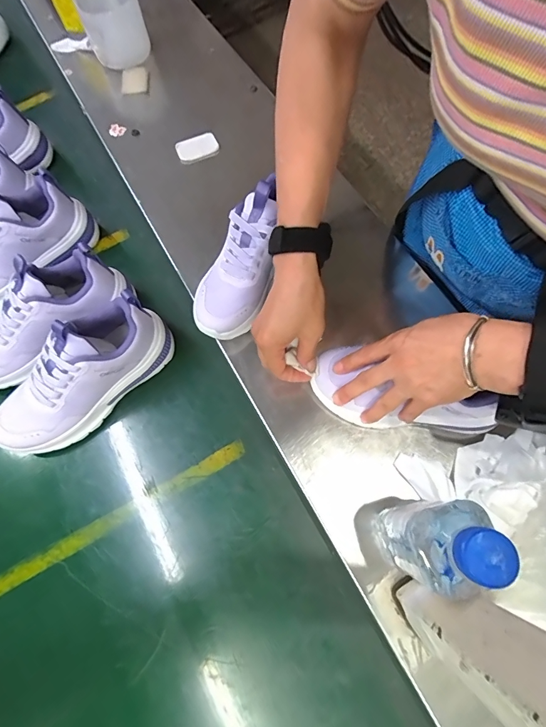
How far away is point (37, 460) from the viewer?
1.415 feet

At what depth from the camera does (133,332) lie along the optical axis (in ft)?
1.292

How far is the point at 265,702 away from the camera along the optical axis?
34.9 cm

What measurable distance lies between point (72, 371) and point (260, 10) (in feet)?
6.456

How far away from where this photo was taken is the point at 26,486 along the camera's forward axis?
1.386ft

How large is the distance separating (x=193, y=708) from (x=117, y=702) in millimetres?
72

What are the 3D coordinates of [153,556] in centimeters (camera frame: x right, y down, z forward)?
(-12.6, 20.3, 39.6)

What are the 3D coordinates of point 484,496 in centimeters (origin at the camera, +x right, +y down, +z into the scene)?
(19.4, 12.2, 34.6)

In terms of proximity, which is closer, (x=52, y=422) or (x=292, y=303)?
(x=292, y=303)

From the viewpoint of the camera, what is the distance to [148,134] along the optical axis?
573 mm

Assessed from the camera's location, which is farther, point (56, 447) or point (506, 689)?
point (56, 447)

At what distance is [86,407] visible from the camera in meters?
0.413

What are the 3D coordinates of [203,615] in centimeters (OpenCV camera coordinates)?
(-6.9, 25.0, 37.4)

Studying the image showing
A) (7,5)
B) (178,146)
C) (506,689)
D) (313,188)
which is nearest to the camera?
(506,689)

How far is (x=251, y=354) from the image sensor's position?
1.531 ft

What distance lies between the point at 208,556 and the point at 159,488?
89 mm

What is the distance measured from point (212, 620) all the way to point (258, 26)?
6.903 feet

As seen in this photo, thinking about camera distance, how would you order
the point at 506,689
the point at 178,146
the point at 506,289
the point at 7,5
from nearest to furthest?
1. the point at 506,689
2. the point at 506,289
3. the point at 178,146
4. the point at 7,5

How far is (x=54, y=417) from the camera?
0.397 meters

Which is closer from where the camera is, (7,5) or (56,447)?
(56,447)

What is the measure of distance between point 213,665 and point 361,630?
0.146 meters

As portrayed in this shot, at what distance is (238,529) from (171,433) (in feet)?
0.429

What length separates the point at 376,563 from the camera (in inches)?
14.44
